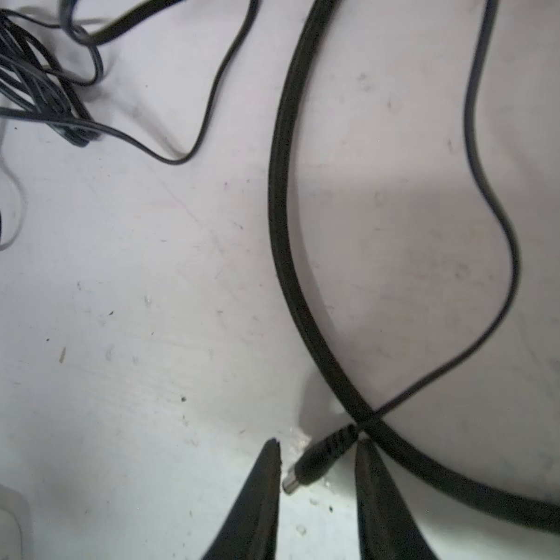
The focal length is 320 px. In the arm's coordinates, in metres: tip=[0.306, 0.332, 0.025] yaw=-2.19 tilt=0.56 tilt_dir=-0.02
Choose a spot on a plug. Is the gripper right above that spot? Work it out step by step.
Plug: pixel (316, 461)
Where the gripper would land: (323, 440)
Error right in the image ≈ -0.002 m
Error up in the image ≈ -0.005 m
Image right, in the arm's axes = (cos(yaw), sin(yaw)) = (cos(-2.19), sin(-2.19)) = (-0.580, -0.814)
Image up, in the arm's axes = (-sin(yaw), cos(yaw)) = (0.814, -0.580)
Move = error right × image right + error up × image up = -0.002 × (-0.580, -0.814) + (-0.005) × (0.814, -0.580) = (-0.003, 0.005) m
Target = tip + move = (0.306, 0.332) + (-0.003, 0.005) = (0.303, 0.337) m
Length of the move = √((-0.003)² + 0.005²) = 0.006 m
Lined up (within 0.02 m)? 0.006 < 0.02, so yes
